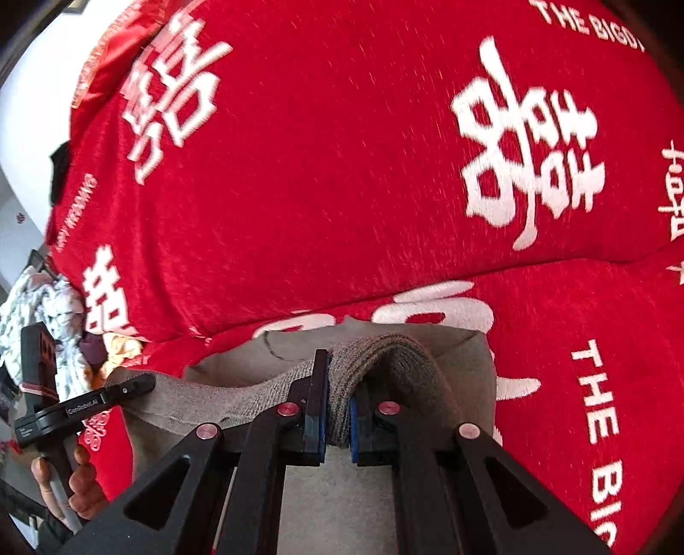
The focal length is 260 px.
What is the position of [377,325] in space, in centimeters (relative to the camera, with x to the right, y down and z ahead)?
(4.7, 3.9, 29.6)

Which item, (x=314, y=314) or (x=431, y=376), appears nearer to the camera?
(x=431, y=376)

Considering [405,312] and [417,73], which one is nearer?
[417,73]

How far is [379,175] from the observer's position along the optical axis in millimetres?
217

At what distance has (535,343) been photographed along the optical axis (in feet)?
0.641

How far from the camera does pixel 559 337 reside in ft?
0.604

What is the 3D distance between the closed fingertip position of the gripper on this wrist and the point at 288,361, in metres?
0.210

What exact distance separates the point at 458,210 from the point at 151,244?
0.432m

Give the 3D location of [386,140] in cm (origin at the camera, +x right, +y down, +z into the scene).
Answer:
(4.3, -13.1, 19.9)

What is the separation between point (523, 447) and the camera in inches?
5.41

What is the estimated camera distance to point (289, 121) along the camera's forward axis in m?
0.209

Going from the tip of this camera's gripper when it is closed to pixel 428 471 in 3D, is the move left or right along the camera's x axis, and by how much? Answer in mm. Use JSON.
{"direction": "right", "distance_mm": 21}

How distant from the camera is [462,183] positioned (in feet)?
0.656

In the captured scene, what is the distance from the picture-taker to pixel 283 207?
0.836ft

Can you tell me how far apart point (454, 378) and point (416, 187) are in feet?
0.555

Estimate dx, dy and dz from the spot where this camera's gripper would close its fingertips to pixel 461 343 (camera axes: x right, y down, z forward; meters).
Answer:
(0.113, 0.011, 0.090)

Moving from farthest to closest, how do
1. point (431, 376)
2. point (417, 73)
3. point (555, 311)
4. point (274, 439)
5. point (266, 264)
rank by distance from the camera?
1. point (266, 264)
2. point (555, 311)
3. point (417, 73)
4. point (431, 376)
5. point (274, 439)

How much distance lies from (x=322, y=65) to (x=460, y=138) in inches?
5.53

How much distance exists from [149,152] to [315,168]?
0.262 metres

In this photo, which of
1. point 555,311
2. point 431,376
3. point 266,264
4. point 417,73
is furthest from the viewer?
point 266,264

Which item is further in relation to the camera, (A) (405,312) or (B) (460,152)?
(A) (405,312)

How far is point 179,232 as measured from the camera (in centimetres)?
31.2

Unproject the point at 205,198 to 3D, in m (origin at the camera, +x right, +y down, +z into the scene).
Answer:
(-0.156, -0.110, 0.273)

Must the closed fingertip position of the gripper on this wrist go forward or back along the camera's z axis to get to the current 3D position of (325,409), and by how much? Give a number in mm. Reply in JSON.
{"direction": "back", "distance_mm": 49}

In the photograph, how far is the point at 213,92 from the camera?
20.6 cm

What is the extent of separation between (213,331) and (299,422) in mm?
441

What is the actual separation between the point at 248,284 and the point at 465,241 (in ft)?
0.856
